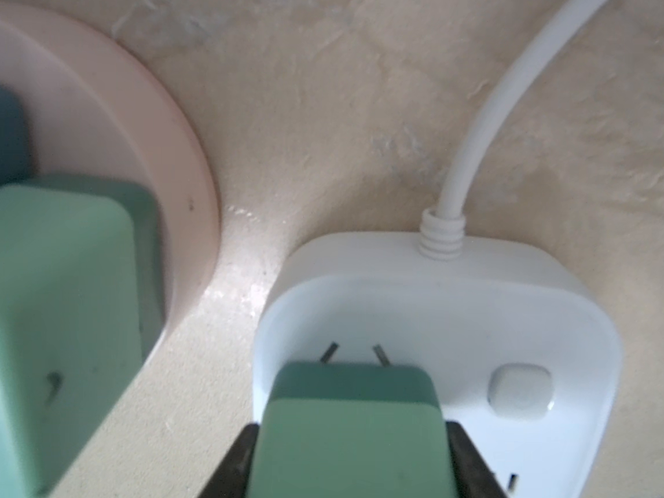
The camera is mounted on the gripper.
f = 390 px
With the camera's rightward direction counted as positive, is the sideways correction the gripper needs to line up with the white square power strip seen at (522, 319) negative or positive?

positive

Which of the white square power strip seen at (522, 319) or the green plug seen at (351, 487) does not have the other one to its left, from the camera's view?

the green plug

